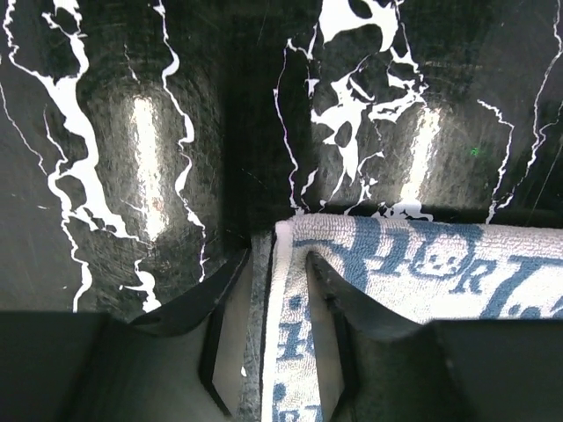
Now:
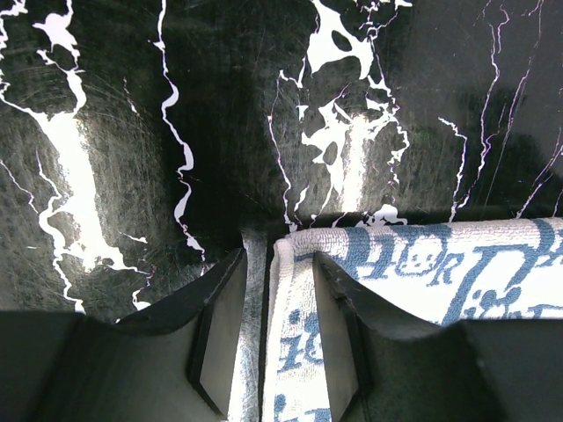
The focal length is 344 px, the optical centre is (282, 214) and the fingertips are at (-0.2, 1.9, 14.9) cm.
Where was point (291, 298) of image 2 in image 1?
[291, 281]
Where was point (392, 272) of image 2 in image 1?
[406, 271]
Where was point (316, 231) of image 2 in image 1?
[321, 217]
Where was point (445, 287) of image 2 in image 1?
[473, 297]
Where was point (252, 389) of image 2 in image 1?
[254, 375]
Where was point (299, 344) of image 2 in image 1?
[300, 333]
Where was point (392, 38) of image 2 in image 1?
[422, 3]
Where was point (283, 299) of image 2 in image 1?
[282, 282]
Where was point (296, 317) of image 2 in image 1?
[297, 303]
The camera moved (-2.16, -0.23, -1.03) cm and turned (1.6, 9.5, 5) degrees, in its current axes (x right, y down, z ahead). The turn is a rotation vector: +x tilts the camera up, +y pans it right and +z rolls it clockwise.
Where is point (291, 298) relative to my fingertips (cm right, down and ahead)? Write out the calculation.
In image 1: (291, 281)
Lens distortion: small
Without the rotation = (291, 281) rotated by (-1.6, -9.5, -5) degrees = (240, 293)
Disparity in x = 240 − 291 = -51 px
Pixels from centre = 240 − 282 = -42 px
Depth = (focal length × move right − pixels from centre × move ahead) / disparity = (344 × (-2.16) − (-42) × (-1.03)) / (-51) = (-743.04 − 43.26) / (-51) = -786.3 / (-51) = 15.4 cm
Right of the camera = (x − centre x) × depth / focal length = (291 − 282) × 15.4 / 344 = 0.4 cm
Down from the camera = (y − centre y) × depth / focal length = (298 − 214) × 15.4 / 344 = 3.8 cm
Offset = (right, down, depth) − fingertips = (0.4, 3.8, 15.4) − (-0.2, 1.9, 14.9) = (0.6, 1.9, 0.5) cm
Between the fingers? maybe
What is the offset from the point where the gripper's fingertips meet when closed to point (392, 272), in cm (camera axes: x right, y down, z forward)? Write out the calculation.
In image 1: (406, 271)
Lens distortion: small
Without the rotation = (406, 271) rotated by (-1.6, -9.5, -5) degrees = (350, 270)
Disparity in x = 350 − 392 = -42 px
Pixels from centre = 350 − 282 = 68 px
Depth = (focal length × move right − pixels from centre × move ahead) / disparity = (344 × (-2.16) − 68 × (-1.03)) / (-42) = (-743.04 − (-70.04)) / (-42) = -673 / (-42) = 16.0 cm
Right of the camera = (x − centre x) × depth / focal length = (392 − 282) × 16.0 / 344 = 5.1 cm
Down from the camera = (y − centre y) × depth / focal length = (272 − 214) × 16.0 / 344 = 2.7 cm
Offset = (right, down, depth) − fingertips = (5.1, 2.7, 16.0) − (-0.2, 1.9, 14.9) = (5.3, 0.8, 1.1) cm
Between the fingers? no
